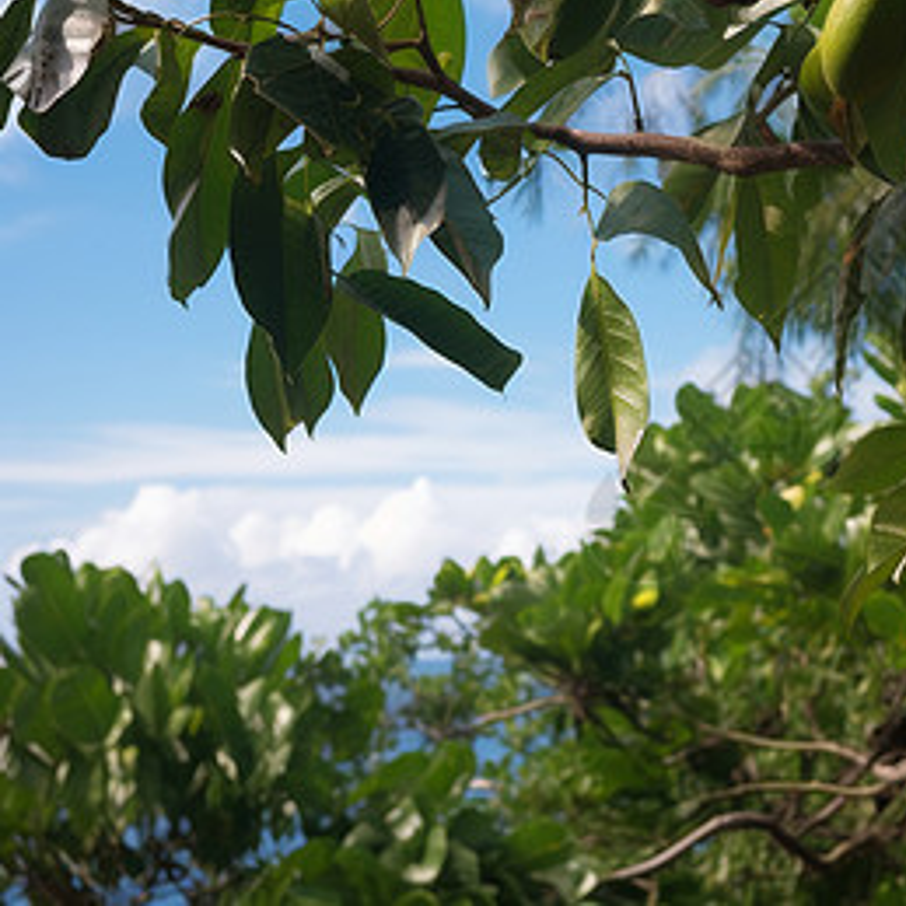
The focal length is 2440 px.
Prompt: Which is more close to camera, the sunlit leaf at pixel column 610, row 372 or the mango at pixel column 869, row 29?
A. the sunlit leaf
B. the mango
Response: B

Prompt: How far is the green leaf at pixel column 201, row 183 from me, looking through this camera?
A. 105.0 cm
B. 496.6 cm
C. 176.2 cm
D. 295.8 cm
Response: C

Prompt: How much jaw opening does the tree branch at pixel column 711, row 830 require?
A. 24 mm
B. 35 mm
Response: A

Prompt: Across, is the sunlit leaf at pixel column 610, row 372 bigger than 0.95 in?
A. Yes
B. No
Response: A

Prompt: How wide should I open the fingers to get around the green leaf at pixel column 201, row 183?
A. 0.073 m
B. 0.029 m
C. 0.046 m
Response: C

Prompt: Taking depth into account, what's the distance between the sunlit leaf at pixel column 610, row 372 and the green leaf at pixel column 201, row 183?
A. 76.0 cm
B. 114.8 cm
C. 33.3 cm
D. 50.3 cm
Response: C

